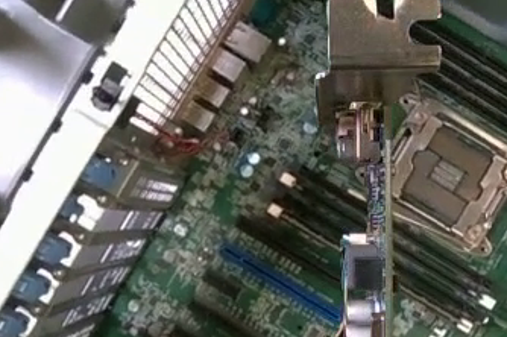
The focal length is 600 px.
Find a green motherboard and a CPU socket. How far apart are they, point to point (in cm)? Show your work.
Green motherboard: at (229, 301), depth ~ 39.1 cm
CPU socket: at (456, 172), depth ~ 38.9 cm
Offset across the image ~ 16.9 cm
Depth offset = 39.1 - 38.9 = 0.2 cm
Distance = sqrt(offset across the image**2 + depth offset**2) = sqrt(16.9**2 + 0.2**2) = 16.9 cm
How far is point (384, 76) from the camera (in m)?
0.151
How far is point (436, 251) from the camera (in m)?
0.388
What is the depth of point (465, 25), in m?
0.389
